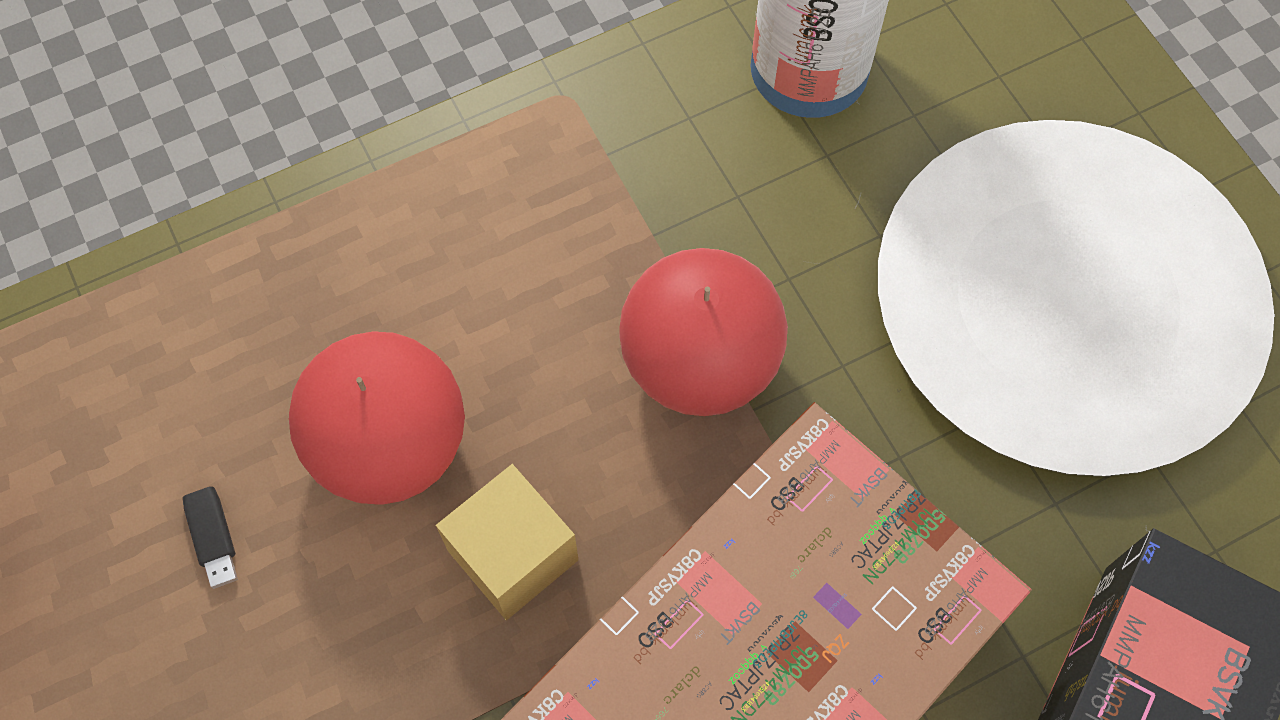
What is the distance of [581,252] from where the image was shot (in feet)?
2.39

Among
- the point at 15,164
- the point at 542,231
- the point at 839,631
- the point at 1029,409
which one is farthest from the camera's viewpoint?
the point at 15,164

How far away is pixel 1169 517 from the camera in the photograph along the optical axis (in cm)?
67.5

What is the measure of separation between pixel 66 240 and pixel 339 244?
1215 mm

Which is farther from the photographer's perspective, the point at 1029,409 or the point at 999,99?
the point at 999,99

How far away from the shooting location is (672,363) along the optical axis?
63.8 cm

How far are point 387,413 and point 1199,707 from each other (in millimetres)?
359

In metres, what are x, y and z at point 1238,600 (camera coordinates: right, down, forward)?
(0.249, 0.100, 0.590)

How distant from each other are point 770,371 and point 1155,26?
4.903 feet

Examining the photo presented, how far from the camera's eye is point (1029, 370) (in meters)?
0.70

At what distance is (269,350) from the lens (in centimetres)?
70.8

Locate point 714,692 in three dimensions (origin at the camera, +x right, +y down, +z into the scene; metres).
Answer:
(0.031, 0.138, 0.588)

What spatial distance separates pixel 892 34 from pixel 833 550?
12.51 inches

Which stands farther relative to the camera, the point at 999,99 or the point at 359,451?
the point at 999,99

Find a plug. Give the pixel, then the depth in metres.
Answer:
(210, 535), 0.662 metres

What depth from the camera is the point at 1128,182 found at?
0.73 metres

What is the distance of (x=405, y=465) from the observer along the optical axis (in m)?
0.62

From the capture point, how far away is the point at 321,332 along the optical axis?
711mm
